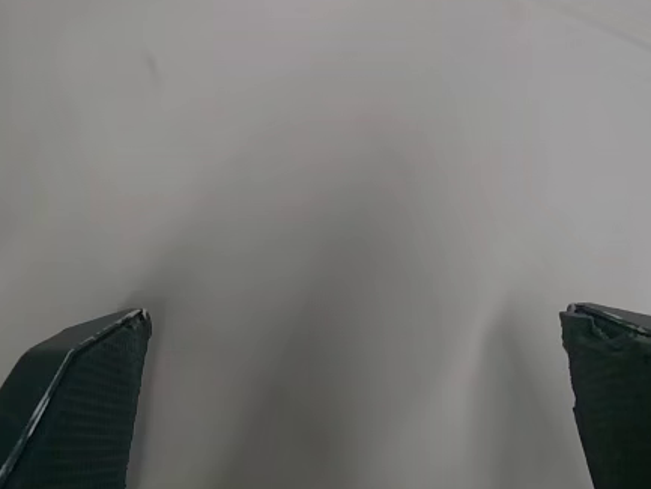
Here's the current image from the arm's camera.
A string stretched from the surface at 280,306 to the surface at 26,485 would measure 6.4 centimetres.
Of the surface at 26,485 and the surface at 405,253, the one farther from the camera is the surface at 405,253.
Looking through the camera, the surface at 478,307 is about 12.7 centimetres away.
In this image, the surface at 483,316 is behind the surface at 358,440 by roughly 2.1 centimetres.
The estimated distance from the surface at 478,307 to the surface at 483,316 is 0.2 centimetres.
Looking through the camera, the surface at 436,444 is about 10.7 centimetres away.
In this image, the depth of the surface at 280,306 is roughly 11.7 centimetres.
